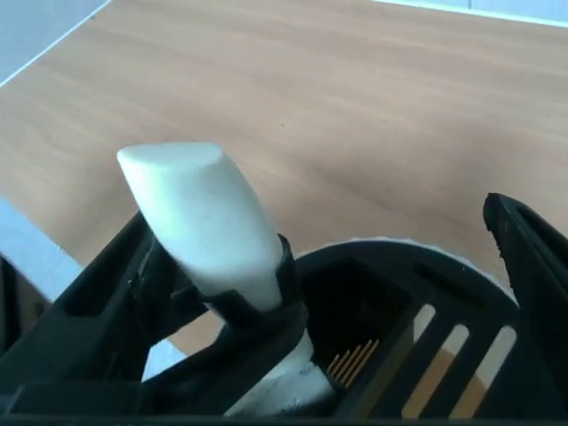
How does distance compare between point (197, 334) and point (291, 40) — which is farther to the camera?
point (291, 40)

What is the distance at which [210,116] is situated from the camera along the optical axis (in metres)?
0.563

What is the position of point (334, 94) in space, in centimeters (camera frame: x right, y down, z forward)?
(6.7, -15.9, 51.2)

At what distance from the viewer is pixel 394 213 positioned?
38.5 cm

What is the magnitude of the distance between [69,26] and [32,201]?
19.00 inches

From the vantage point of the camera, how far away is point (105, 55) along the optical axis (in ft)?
2.532

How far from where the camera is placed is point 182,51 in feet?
2.265

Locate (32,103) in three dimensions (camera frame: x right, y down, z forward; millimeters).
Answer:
(-466, -204, 749)

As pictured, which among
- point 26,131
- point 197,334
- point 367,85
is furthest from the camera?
point 26,131

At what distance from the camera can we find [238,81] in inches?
23.26

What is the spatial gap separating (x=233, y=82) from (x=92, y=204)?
266 mm

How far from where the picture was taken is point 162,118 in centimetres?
59.5

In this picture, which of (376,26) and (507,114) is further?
(376,26)

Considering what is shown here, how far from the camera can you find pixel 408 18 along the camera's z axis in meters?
0.557

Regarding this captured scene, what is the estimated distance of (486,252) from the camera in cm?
33.5

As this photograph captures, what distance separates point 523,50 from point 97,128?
0.623 metres

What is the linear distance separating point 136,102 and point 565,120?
0.599m

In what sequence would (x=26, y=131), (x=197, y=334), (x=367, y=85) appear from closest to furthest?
1. (x=197, y=334)
2. (x=367, y=85)
3. (x=26, y=131)

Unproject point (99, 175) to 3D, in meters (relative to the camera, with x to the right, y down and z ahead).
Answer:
(-0.259, -0.053, 0.563)

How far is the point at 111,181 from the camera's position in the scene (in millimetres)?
546

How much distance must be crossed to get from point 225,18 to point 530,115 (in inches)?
21.72

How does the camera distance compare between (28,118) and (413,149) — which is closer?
(413,149)

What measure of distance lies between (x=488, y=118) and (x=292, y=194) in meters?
0.235
